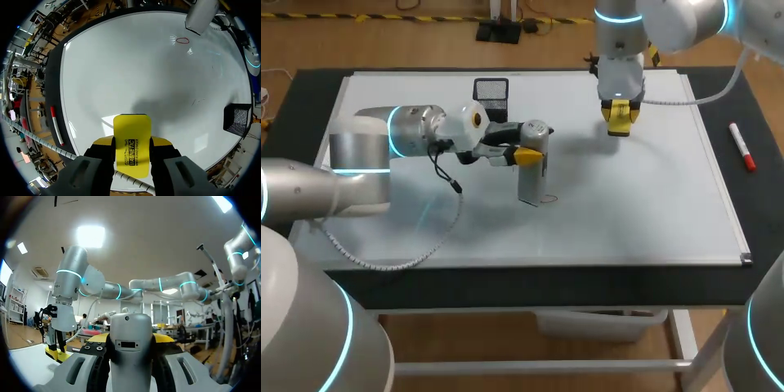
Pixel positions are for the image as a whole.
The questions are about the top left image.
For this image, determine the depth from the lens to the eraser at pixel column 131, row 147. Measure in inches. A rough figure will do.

4in

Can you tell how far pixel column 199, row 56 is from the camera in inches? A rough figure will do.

6in

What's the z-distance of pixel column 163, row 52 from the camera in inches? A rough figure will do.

6in

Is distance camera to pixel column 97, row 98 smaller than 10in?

yes

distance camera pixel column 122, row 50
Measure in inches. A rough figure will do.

7in

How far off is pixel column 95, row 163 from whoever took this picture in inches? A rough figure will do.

2in

